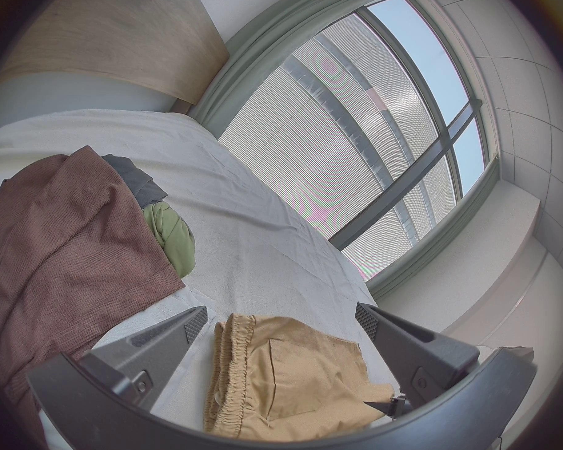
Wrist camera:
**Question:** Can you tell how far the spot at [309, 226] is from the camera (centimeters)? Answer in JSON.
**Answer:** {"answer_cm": 118.3}

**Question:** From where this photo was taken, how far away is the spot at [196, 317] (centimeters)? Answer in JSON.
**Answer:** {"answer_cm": 7.7}

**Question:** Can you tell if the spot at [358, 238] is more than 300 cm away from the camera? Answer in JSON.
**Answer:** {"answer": false}

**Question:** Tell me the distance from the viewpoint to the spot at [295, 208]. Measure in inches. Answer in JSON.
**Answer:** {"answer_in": 52.3}

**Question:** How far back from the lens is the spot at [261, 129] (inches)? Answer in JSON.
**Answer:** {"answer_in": 39.9}

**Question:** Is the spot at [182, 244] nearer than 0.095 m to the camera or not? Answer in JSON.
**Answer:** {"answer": false}

